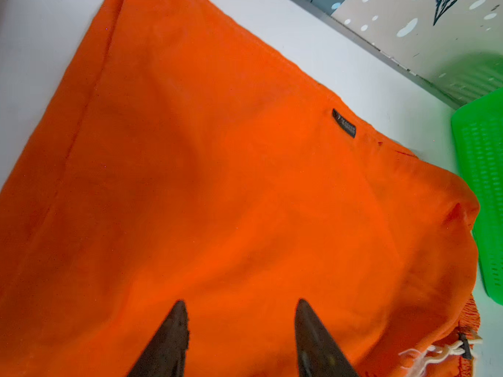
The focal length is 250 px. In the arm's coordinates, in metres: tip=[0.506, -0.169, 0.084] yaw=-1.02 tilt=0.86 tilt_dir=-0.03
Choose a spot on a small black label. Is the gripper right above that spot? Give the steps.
Small black label: pixel (344, 123)
Where the gripper would land: (179, 283)
Gap right in the image ≈ 0.168 m
Gap up in the image ≈ 0.130 m
Image right, in the arm's axes = (cos(yaw), sin(yaw)) = (cos(-1.02), sin(-1.02)) = (0.523, -0.852)
Image up, in the arm's axes = (-sin(yaw), cos(yaw)) = (0.852, 0.523)
Move = gap right × image right + gap up × image up = 0.168 × (0.523, -0.852) + 0.130 × (0.852, 0.523) = (0.199, -0.075) m
New position = tip + move = (0.506, -0.169) + (0.199, -0.075) = (0.705, -0.244) m
Length of the move = √(0.199² + (-0.075)²) = 0.213 m
Lined up (within 0.02 m)? 0.213 ≥ 0.02, so no
